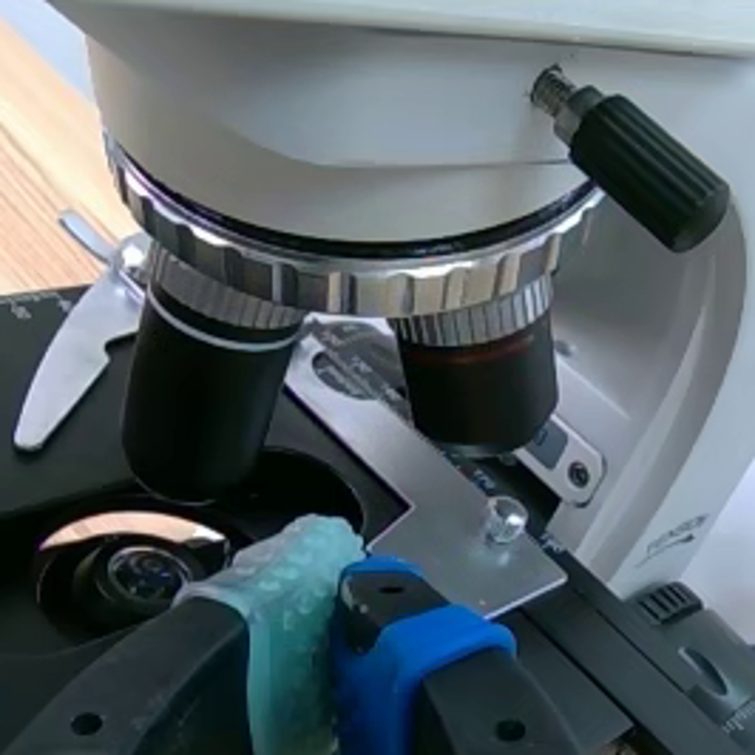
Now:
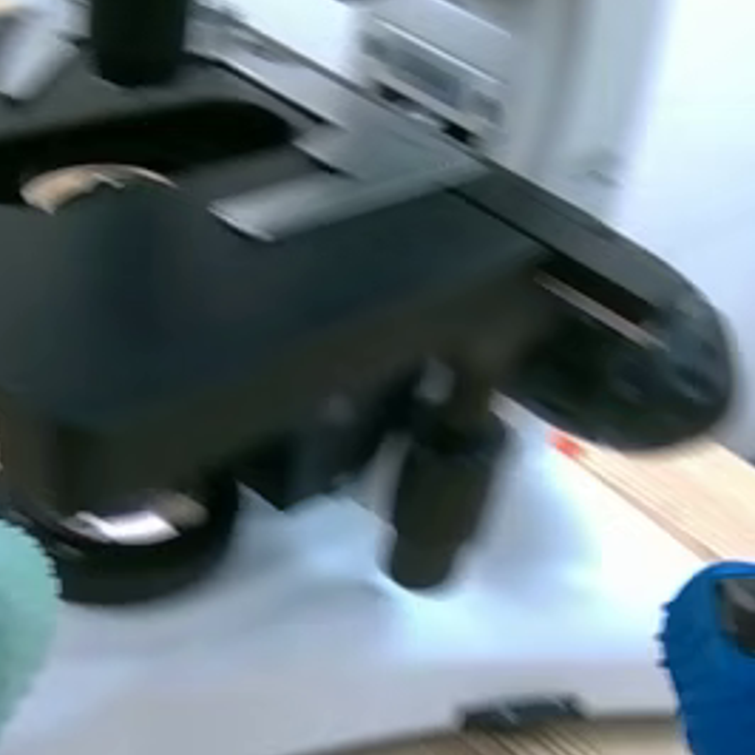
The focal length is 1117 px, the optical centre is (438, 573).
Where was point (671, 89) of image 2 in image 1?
hidden
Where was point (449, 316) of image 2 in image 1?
out of view
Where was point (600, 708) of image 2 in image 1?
out of view
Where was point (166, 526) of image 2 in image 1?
out of view
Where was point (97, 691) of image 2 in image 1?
out of view
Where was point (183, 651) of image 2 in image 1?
out of view
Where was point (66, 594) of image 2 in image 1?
out of view
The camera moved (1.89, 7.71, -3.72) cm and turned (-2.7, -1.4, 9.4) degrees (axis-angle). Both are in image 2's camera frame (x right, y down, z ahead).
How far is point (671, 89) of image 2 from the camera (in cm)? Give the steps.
In image 1: hidden, so can't triangulate
Estimated depth ≈ 117.1 cm
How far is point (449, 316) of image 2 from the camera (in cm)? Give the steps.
In image 1: out of view, so can't triangulate
Estimated depth ≈ 21.0 cm
